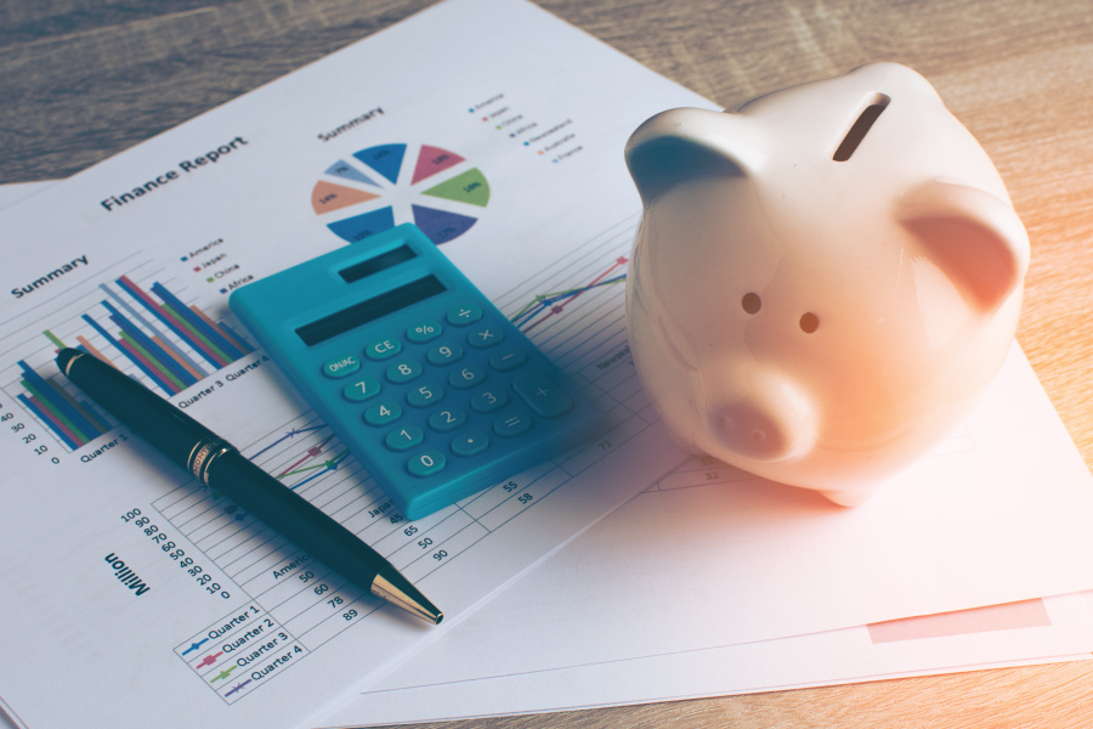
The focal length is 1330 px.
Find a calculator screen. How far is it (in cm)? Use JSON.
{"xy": [369, 310], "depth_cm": 39.3}
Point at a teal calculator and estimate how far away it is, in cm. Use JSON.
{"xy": [414, 369], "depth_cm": 37.5}
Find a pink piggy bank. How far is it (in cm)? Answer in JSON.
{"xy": [822, 278], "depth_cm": 29.3}
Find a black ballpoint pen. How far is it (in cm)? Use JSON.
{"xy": [239, 480], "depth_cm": 35.3}
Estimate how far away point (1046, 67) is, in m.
0.491
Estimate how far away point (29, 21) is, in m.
0.531
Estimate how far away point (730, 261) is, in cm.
29.9
